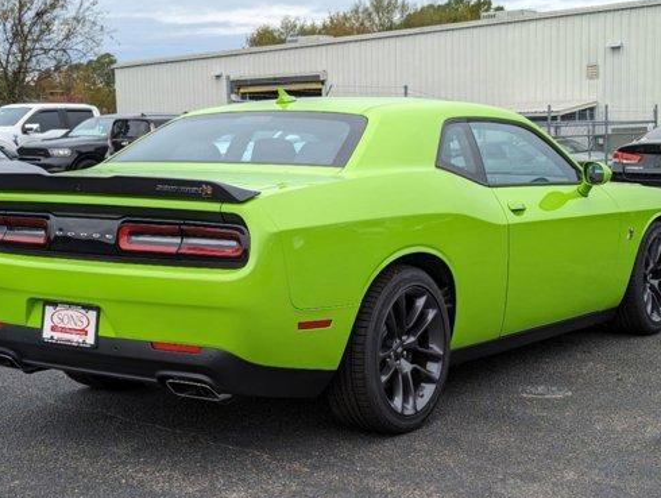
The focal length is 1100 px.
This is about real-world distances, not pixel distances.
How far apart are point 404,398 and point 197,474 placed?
1.00 m

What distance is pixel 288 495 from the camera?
3.94 metres

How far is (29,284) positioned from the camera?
437 centimetres

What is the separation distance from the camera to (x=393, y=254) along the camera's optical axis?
456 centimetres

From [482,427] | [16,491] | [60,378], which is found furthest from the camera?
[60,378]

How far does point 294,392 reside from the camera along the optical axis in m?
4.31

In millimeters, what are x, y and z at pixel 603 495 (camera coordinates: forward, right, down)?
(3904, 971, 878)

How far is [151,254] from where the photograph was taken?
4143 millimetres

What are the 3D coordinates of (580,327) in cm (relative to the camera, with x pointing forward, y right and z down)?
(622, 142, 44)

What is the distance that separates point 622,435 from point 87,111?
2076 cm

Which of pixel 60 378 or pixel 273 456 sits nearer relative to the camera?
pixel 273 456

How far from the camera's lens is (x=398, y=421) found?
4.62 metres

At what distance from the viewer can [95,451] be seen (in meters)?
4.50

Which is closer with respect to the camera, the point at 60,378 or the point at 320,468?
the point at 320,468

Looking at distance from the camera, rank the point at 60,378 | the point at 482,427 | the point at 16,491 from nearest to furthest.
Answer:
1. the point at 16,491
2. the point at 482,427
3. the point at 60,378

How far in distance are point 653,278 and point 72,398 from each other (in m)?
3.67

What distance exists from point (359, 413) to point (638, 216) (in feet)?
9.11

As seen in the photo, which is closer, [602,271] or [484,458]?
[484,458]

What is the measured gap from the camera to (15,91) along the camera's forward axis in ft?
126

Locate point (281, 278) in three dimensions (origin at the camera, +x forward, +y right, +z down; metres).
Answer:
(4.01, -0.18, 0.11)

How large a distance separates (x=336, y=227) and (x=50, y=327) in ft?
3.96

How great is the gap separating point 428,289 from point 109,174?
1479 mm

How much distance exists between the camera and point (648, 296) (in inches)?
265
